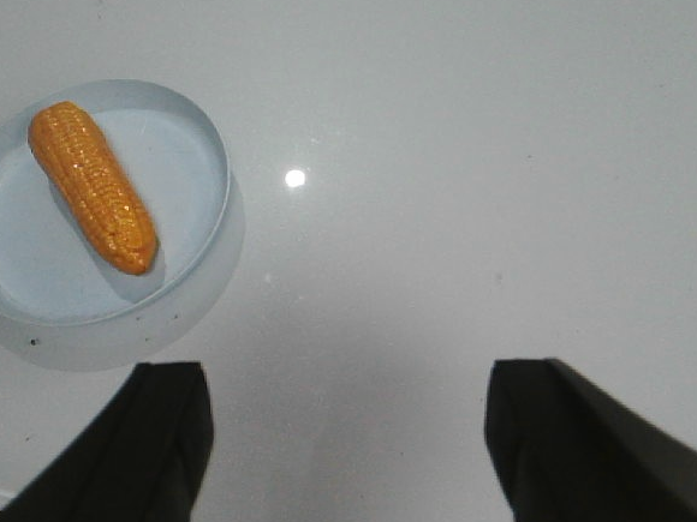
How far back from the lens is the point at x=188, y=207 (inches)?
15.5 inches, roughly.
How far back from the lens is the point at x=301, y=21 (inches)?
17.9 inches, roughly.
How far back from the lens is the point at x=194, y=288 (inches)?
14.6 inches, roughly.
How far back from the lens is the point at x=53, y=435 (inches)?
13.4 inches, roughly.
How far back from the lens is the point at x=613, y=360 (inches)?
13.4 inches, roughly.
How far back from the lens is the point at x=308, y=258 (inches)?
14.8 inches, roughly.
